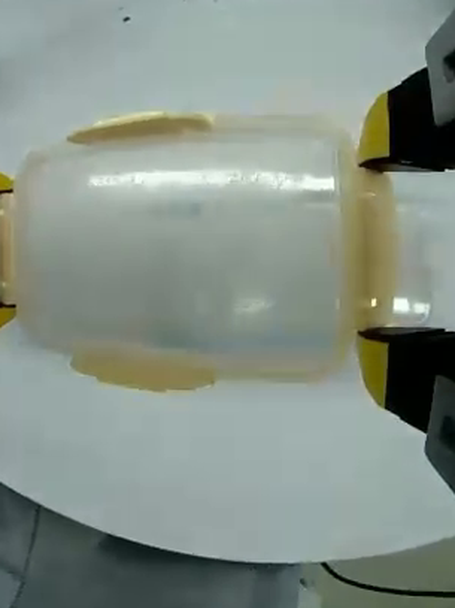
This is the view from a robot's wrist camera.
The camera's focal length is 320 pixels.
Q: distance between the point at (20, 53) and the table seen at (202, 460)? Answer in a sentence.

A string stretched from the point at (20, 53) to the table seen at (202, 460) would measure 23.4 in.

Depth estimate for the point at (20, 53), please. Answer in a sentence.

The point at (20, 53) lies at roughly 11.6 in from the camera.

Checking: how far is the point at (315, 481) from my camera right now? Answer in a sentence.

From the lens, the point at (315, 481) is about 8.6 in away.

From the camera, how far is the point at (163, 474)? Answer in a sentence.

The point at (163, 474) has a depth from the camera of 9.4 in.

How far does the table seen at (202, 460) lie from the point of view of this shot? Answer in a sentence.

In camera coordinates, the table seen at (202, 460) has a depth of 9.2 in.

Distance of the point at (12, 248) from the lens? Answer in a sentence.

Relative to the camera, the point at (12, 248) sits at a depth of 5.7 in.

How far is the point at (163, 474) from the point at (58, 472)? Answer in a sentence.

A straight line from the point at (163, 474) to the point at (58, 472) would be 4.7 in long.

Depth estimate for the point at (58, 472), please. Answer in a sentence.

The depth of the point at (58, 472) is 10.0 in.

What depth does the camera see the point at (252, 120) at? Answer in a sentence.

From the lens, the point at (252, 120) is about 8.9 in away.

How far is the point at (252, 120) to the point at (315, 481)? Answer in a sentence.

A straight line from the point at (252, 120) to the point at (315, 481) would be 11.7 in long.

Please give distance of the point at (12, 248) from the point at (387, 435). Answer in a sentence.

The direct distance between the point at (12, 248) and the point at (387, 435) works out to 11.2 in.

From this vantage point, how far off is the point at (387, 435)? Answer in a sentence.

The distance from the camera to the point at (387, 435) is 8.3 in.

